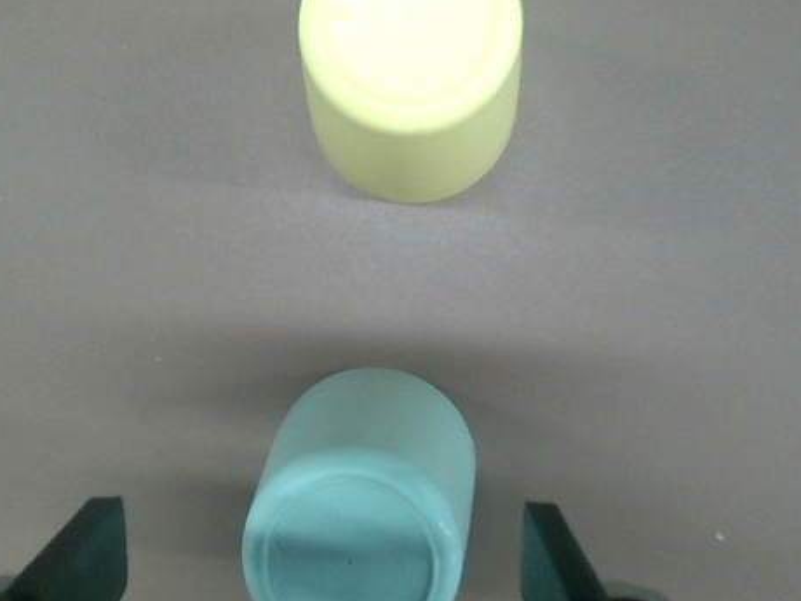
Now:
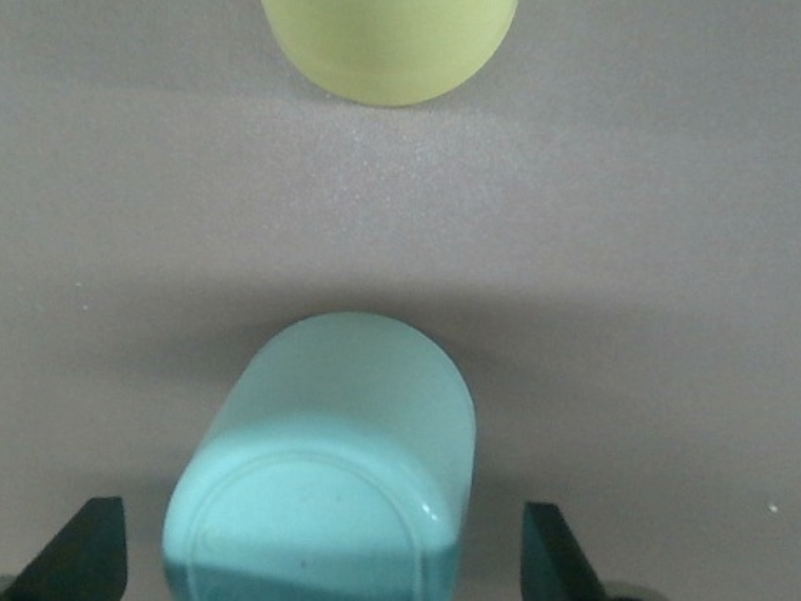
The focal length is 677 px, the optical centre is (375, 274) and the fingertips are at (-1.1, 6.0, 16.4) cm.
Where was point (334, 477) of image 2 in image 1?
[372, 497]
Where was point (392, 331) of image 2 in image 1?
[410, 384]
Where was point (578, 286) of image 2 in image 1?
[560, 350]
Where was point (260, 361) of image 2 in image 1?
[303, 406]
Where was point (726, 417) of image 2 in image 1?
[682, 459]
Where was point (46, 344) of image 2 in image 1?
[124, 387]
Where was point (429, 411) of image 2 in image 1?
[441, 449]
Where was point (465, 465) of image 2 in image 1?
[468, 494]
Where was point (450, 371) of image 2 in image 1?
[455, 418]
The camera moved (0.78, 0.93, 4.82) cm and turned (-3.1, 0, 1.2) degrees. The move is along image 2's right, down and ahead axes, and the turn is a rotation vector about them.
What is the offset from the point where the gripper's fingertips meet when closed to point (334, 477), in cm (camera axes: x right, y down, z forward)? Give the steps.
In image 1: (372, 497)
Lens distortion: small
With the camera's turn undone = (372, 497) rotated by (3.1, 0, -1.2) degrees = (376, 457)
Disparity in x = 376 - 334 = 42 px
Pixels from centre = 376 - 375 = 1 px
Depth = (focal length * move right - pixels from centre * move ahead) / disparity = (677 * 0.78 - 1 * 4.82) / 42 = (528.06 - 4.82) / 42 = 523.24 / 42 = 12.5 cm
Right of the camera = (x - centre x) * depth / focal length = (334 - 375) * 12.5 / 677 = -0.8 cm
Down from the camera = (y - centre y) * depth / focal length = (477 - 274) * 12.5 / 677 = 3.7 cm
Offset = (right, down, depth) - fingertips = (-0.8, 3.7, 12.5) - (-1.1, 6.0, 16.4) = (0.3, -2.3, -3.9) cm
Is that point where the fingertips would close? no
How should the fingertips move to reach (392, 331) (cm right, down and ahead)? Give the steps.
In image 1: (410, 384)
Lens distortion: small, but there's too little parallax to triangulate reliably
Depth by eye ≈ 19.1 cm
Right of the camera = (x - centre x) * depth / focal length = (392 - 375) * 19.1 / 677 = 0.5 cm
Down from the camera = (y - centre y) * depth / focal length = (331 - 274) * 19.1 / 677 = 1.6 cm
Offset = (right, down, depth) - fingertips = (0.5, 1.6, 19.1) - (-1.1, 6.0, 16.4) = (1.6, -4.4, 2.7) cm
Is that point where the fingertips would close? no
